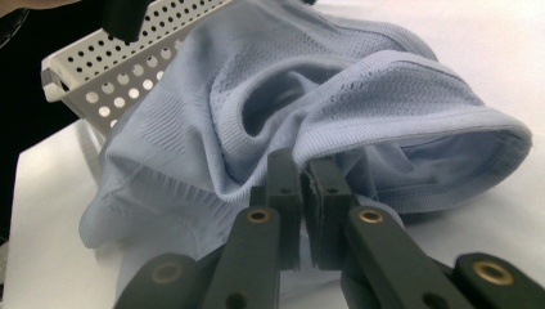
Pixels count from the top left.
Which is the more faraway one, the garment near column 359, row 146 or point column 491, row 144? Point column 491, row 144
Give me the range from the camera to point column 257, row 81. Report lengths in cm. 14.2 cm
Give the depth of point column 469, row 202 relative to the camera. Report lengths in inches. 5.6 in
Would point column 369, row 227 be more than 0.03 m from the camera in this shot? Yes
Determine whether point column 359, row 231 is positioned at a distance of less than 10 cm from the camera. Yes
